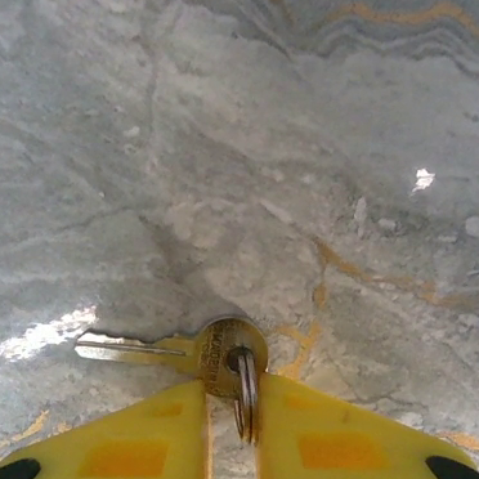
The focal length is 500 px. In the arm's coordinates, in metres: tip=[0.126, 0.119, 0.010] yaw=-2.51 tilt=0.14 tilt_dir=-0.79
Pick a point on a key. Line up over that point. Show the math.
Key: pixel (214, 356)
Where the gripper would land: (234, 405)
Gap right in the picture ≈ -0.003 m
Gap up in the picture ≈ 0.011 m
Picture right, in the arm's axes = (cos(yaw), sin(yaw)) = (cos(-2.51), sin(-2.51)) = (-0.807, -0.590)
Picture up, in the arm's axes = (-sin(yaw), cos(yaw)) = (0.590, -0.807)
Move = gap right × picture right + gap up × picture up = -0.003 × (-0.807, -0.590) + 0.011 × (0.590, -0.807) = (0.009, -0.007) m
Goal = tip + move = (0.126, 0.119) + (0.009, -0.007) = (0.135, 0.112) m
Length of the move = √(0.009² + (-0.007)²) = 0.011 m
Lined up to begin with (within 0.02 m)? 0.011 < 0.02, so yes
